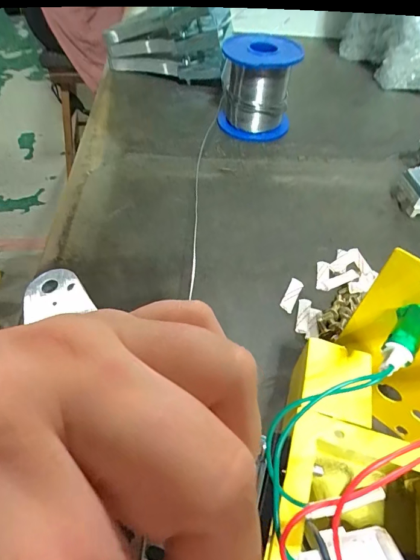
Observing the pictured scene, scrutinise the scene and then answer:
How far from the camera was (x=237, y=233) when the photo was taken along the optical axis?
0.836 feet

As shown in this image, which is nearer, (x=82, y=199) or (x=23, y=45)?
(x=82, y=199)

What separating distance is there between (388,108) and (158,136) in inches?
9.75

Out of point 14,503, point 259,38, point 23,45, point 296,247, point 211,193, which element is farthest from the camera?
point 23,45

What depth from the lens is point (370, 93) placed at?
41.1cm

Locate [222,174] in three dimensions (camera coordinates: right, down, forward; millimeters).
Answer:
(10, -84, 297)

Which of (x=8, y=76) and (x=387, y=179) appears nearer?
(x=387, y=179)

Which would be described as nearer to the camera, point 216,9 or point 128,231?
point 128,231

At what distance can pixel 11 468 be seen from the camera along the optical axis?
2.34 inches

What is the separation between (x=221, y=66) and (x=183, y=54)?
0.052m

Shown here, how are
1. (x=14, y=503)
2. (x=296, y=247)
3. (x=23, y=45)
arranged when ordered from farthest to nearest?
(x=23, y=45) > (x=296, y=247) > (x=14, y=503)

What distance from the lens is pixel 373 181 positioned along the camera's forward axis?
301mm

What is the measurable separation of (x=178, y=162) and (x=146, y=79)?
0.165 meters

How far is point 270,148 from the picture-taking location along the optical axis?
0.329 meters

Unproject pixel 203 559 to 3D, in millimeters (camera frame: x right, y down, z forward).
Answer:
(-1, 48, 63)

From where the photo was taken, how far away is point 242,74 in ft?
1.039

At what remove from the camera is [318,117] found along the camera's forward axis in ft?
1.210

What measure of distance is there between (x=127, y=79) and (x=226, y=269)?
0.295m

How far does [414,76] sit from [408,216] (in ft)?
0.720

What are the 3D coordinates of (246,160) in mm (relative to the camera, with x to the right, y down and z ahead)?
(31, -100, 311)

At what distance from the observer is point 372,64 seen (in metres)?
0.459

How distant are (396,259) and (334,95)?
0.352 metres

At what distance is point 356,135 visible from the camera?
1.141ft
